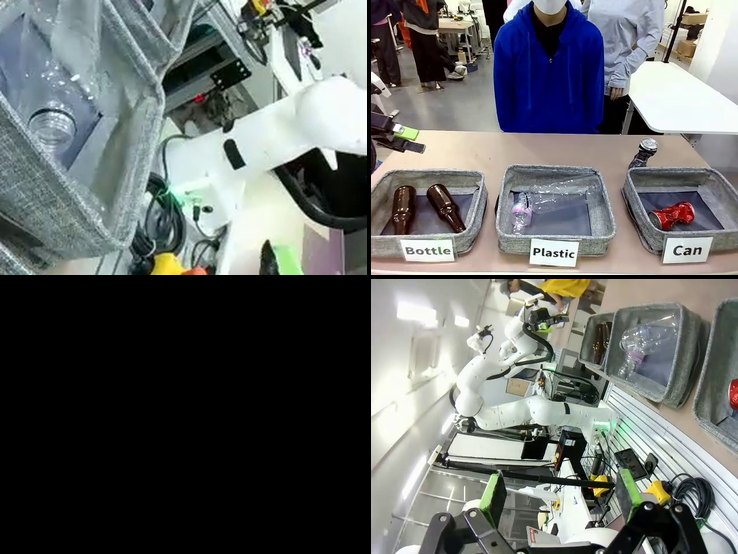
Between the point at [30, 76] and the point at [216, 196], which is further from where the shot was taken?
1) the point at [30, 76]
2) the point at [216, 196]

2) the point at [216, 196]

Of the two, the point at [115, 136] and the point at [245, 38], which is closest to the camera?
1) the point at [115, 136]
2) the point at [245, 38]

1) the point at [115, 136]

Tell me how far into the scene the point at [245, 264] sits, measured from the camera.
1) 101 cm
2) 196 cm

1) 101 cm

